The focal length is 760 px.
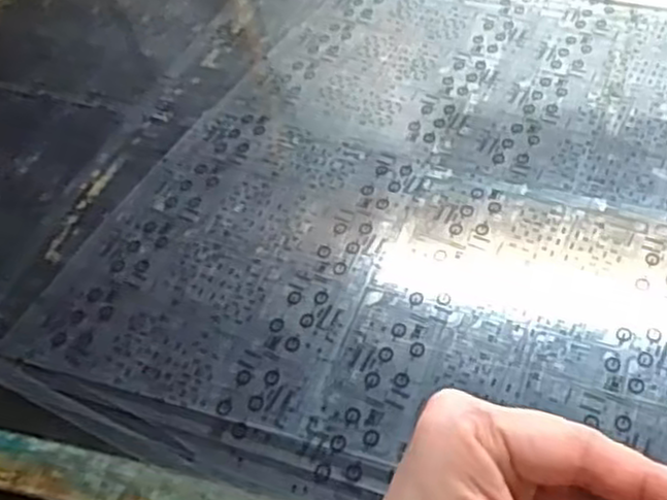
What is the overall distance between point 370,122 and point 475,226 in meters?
0.106

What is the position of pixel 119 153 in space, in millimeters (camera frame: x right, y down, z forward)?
(-127, -61, 494)

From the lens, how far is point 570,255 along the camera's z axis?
376 millimetres

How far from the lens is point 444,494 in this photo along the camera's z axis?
222mm

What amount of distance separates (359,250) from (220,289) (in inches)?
2.91

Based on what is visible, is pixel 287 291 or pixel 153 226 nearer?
pixel 287 291

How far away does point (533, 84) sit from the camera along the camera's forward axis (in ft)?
1.492

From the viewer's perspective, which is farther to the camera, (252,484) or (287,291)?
(287,291)

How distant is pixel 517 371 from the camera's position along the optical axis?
0.352 m

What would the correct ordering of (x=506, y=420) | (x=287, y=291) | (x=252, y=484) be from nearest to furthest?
1. (x=506, y=420)
2. (x=252, y=484)
3. (x=287, y=291)

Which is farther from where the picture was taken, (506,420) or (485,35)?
(485,35)

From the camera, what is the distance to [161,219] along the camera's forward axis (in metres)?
0.455

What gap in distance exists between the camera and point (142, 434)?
0.391 metres

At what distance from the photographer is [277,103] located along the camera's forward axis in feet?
1.614

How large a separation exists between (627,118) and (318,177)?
185 mm

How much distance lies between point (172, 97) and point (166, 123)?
25mm

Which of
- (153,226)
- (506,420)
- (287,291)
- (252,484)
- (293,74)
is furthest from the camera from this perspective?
(293,74)

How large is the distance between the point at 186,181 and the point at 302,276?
0.340 ft

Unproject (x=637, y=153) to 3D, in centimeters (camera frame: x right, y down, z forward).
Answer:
(17.0, -5.3, 40.2)

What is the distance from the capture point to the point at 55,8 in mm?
605

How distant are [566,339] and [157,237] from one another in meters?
0.231

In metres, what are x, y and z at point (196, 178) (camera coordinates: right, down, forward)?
(-0.077, -0.043, 0.465)

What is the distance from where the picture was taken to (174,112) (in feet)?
1.652
